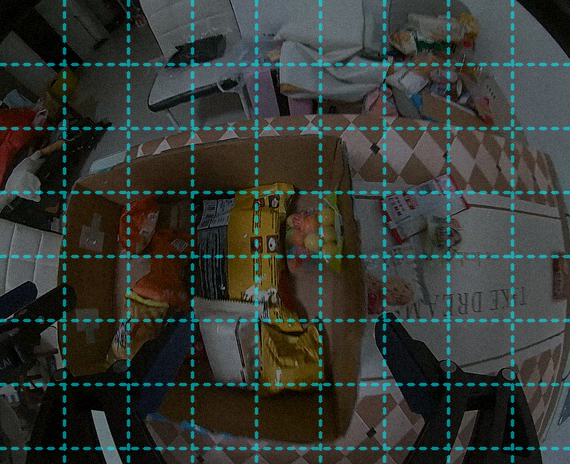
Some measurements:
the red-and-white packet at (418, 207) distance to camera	26.7 cm
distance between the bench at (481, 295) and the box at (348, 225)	23.6 cm
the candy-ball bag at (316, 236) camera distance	21.7 cm
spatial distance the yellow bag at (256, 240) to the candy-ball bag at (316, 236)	5.9 cm
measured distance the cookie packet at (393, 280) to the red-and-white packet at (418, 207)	10.1 cm
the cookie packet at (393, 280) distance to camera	23.8 cm
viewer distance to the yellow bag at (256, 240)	23.6 cm
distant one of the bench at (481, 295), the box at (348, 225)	The bench
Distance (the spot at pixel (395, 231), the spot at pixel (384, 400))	20.7 cm
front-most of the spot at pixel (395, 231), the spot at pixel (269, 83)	The spot at pixel (395, 231)
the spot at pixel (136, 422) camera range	4.2 cm
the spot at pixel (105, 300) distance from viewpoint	26.9 cm
